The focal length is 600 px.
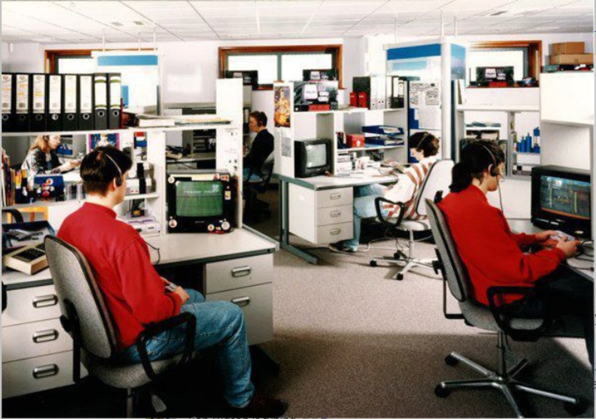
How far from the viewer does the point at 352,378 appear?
2.97 m

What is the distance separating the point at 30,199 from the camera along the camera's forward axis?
9.70ft

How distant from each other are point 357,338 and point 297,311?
58 cm

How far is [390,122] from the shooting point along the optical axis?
6.32m

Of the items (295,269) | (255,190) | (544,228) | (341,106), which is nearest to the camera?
(544,228)

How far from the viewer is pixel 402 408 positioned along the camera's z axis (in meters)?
2.67

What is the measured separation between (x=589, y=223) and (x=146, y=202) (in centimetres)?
235

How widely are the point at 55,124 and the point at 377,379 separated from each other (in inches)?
79.2

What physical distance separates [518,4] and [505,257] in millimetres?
5363

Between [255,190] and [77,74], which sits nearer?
[77,74]

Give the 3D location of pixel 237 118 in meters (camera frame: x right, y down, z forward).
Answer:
(-0.35, -0.53, 3.49)

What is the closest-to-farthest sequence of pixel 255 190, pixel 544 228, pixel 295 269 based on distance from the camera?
1. pixel 544 228
2. pixel 295 269
3. pixel 255 190

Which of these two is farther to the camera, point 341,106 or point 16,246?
point 341,106

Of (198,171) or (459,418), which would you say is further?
(198,171)

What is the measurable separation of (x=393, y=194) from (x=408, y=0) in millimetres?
2587

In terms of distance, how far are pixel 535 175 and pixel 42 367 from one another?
266 centimetres

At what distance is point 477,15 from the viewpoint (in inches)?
301

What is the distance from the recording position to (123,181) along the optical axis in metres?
2.38

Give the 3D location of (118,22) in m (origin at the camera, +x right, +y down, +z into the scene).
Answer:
(-2.25, -2.34, 7.54)

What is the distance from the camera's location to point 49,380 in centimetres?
256

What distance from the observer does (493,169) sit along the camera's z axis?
9.08ft

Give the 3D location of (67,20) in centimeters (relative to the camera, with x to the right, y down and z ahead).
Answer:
(-280, -230, 731)

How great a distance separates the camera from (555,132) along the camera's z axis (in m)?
3.46
